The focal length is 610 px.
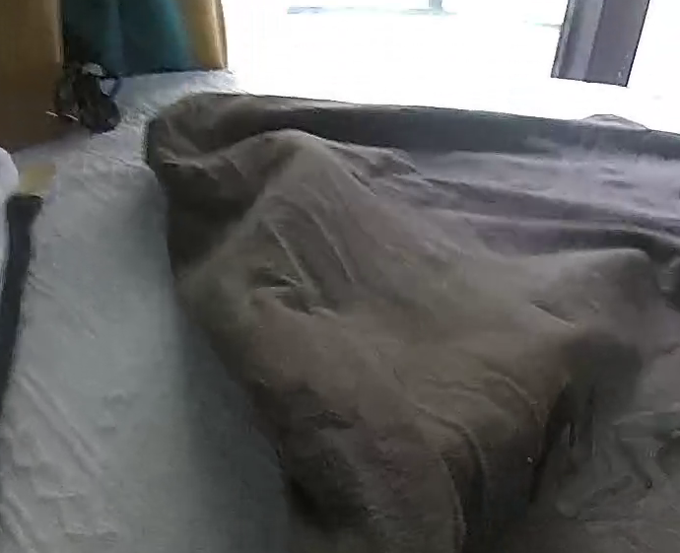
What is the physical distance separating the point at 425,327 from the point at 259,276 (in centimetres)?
5.7

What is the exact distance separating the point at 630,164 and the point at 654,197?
0.05 metres

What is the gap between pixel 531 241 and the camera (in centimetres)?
27.3

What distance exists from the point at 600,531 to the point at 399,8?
2.06m

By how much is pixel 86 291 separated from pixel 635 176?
1.088 ft

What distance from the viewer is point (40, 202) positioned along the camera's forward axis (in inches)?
11.91

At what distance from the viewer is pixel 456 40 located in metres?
1.96

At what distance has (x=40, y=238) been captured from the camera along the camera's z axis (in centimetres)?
27.8

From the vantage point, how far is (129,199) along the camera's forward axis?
308 millimetres

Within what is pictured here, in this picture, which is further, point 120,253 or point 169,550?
point 120,253

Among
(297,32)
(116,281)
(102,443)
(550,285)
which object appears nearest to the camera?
(102,443)

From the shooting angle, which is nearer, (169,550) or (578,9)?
(169,550)

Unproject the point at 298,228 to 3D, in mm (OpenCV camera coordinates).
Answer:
(-16, -18, 226)

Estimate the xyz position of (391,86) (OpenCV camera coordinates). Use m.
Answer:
(0.039, -0.161, 0.491)

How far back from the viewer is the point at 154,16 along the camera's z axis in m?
0.45

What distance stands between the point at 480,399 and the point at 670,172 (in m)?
0.32

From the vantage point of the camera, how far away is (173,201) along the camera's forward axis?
0.27 meters

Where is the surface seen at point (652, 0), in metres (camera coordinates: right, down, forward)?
(0.332, -0.339, 0.580)

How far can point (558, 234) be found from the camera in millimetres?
281

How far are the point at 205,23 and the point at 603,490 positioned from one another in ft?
1.54

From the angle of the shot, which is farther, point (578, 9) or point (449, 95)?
point (578, 9)

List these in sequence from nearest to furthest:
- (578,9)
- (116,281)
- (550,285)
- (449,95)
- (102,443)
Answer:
(102,443) → (550,285) → (116,281) → (449,95) → (578,9)

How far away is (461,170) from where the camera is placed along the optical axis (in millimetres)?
338
